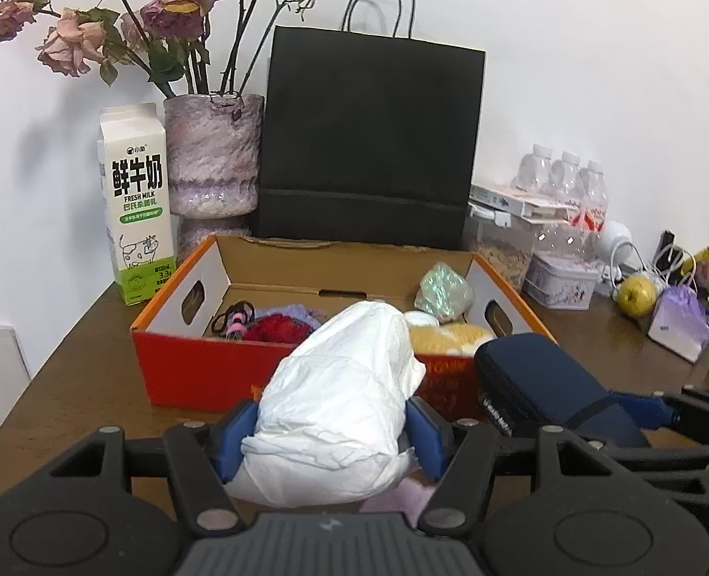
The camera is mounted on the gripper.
* **closer: the point at <179, 450> or the point at <485, 168>:** the point at <179, 450>
* **farther of the point at <291, 185> and the point at <479, 476>:** the point at <291, 185>
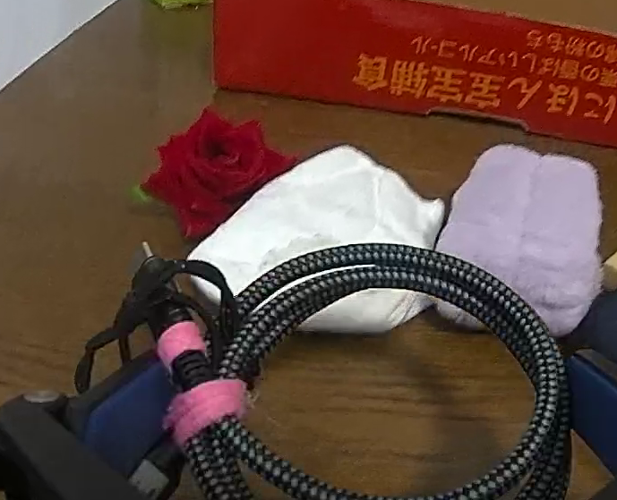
* **closer: the point at <72, 102> or the point at <347, 448>:** the point at <347, 448>
* **farther of the point at <56, 125> and the point at <95, 478>:** the point at <56, 125>
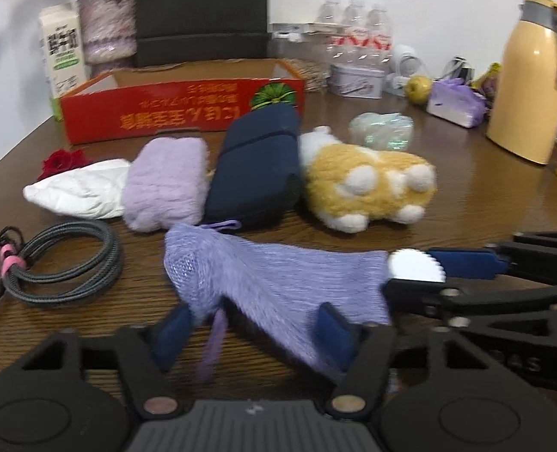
* **closer: the point at <464, 357> or the point at <218, 25>:** the point at <464, 357>
* **farther of the point at <242, 45> and the point at <167, 218>:** the point at <242, 45>
